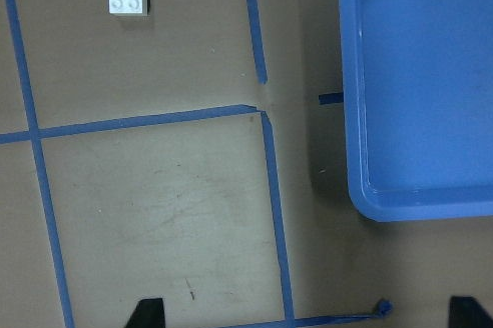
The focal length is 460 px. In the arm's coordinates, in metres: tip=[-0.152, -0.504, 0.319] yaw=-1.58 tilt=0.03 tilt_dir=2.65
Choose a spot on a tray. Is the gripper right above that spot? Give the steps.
Tray: pixel (470, 84)
Spot straight below the gripper: (288, 150)
Error right in the image: about 0.184 m
Error up in the image: about 0.068 m
Image right, in the arm's axes = (cos(yaw), sin(yaw)) = (cos(-1.58), sin(-1.58)) = (-0.009, -1.000)
Image up, in the arm's axes = (-sin(yaw), cos(yaw)) = (1.000, -0.009)
Move = error right * image right + error up * image up = 0.184 * (-0.009, -1.000) + 0.068 * (1.000, -0.009) = (0.066, -0.185) m
Goal = tip + move = (-0.152, -0.504) + (0.066, -0.185) = (-0.086, -0.689) m
Length of the move = sqrt(0.066^2 + (-0.185)^2) = 0.196 m
Lined up (within 0.02 m)? 0.196 >= 0.02, so no
